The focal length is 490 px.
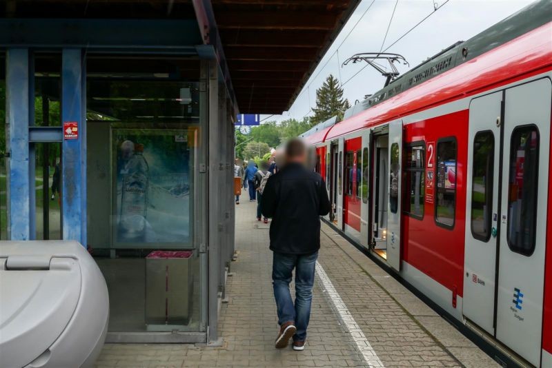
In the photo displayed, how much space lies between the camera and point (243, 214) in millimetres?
16562

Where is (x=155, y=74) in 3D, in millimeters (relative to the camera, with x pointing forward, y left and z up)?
(5938, 1451, 1326)

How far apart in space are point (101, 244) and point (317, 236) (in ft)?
15.3

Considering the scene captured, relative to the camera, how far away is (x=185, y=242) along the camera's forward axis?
23.4 feet

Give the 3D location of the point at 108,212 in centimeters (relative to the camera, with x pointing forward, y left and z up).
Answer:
(777, 264, -45)

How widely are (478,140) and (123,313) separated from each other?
4.13 metres

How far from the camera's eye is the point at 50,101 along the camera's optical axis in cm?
518

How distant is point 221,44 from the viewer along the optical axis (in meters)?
5.18

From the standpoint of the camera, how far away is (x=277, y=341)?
4.46 metres

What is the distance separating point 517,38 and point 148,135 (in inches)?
189

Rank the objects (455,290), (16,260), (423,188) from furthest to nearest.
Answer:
(423,188) > (455,290) > (16,260)

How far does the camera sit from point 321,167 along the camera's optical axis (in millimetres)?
16094

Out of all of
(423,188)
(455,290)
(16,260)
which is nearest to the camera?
(16,260)

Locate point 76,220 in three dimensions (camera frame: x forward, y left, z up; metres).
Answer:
(4.23, 1.71, -0.32)

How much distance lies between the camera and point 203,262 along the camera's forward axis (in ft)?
15.5

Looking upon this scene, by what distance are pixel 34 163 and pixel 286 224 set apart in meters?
2.24

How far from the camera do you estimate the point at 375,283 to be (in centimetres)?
714

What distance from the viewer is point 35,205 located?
170 inches

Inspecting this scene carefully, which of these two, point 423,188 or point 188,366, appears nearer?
point 188,366

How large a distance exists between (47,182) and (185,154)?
1959mm

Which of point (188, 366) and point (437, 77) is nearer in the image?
point (188, 366)

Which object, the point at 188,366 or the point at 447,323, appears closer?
the point at 188,366

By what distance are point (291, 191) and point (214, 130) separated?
3.05 ft
